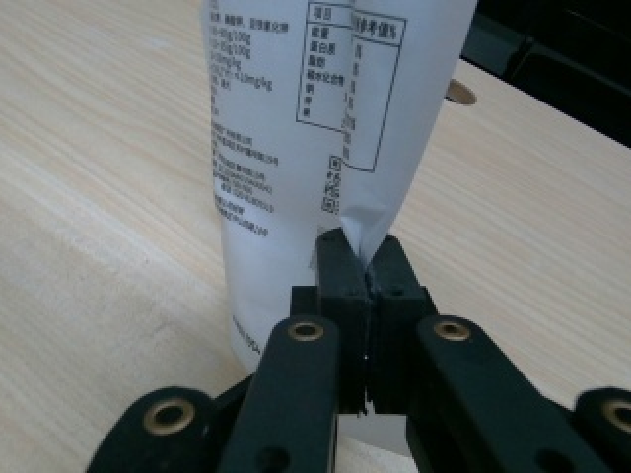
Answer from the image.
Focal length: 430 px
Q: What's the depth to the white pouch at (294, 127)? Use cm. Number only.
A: 9.6
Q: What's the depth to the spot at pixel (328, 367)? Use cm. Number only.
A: 6.2
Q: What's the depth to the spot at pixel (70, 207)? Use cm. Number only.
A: 18.5
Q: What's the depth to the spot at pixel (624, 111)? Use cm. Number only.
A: 116.2
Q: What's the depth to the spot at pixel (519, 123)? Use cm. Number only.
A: 37.8
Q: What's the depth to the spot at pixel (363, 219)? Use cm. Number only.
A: 9.2
